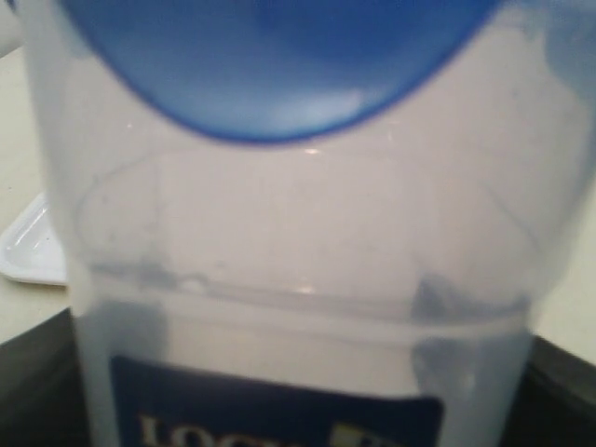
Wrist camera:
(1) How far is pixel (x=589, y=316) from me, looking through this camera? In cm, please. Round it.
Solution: Around 22 cm.
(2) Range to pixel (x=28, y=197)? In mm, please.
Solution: Looks like 331 mm.
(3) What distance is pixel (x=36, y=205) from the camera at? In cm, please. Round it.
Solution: Somewhere near 32 cm.
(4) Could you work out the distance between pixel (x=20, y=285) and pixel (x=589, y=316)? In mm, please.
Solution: Somewhere around 299 mm.
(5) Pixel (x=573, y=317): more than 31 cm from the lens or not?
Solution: no
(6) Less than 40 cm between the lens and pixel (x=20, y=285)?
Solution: yes
